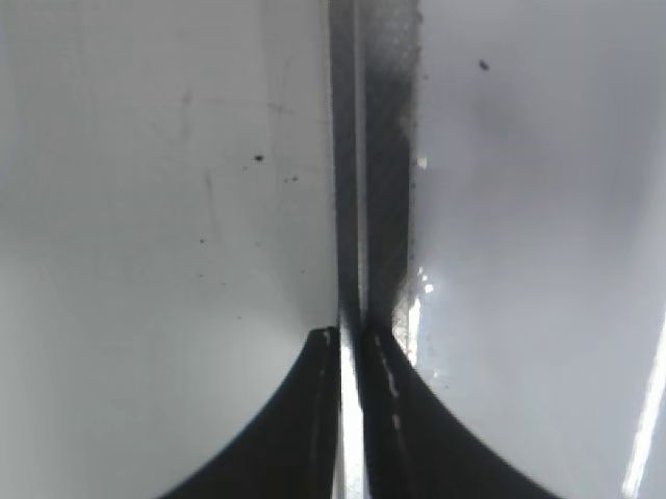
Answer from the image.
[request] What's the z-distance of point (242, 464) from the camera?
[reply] 6.9 centimetres
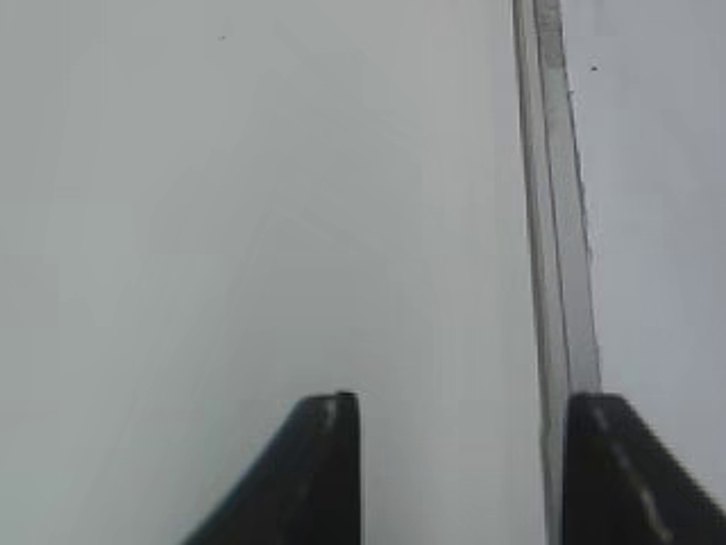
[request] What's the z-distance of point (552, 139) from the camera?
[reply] 43.1 centimetres
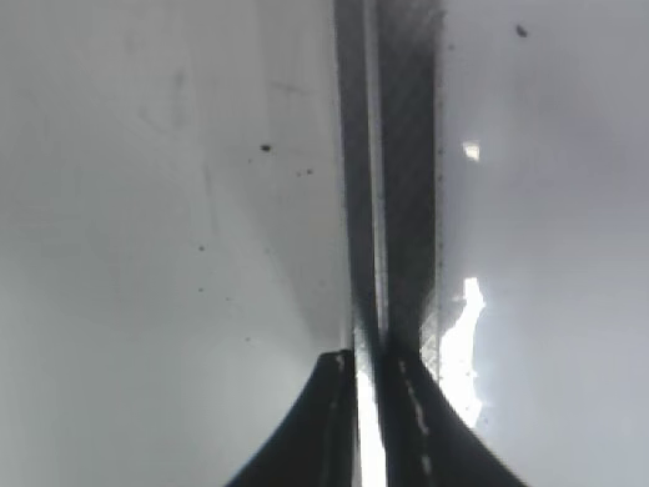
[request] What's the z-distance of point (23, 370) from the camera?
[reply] 13.7 centimetres
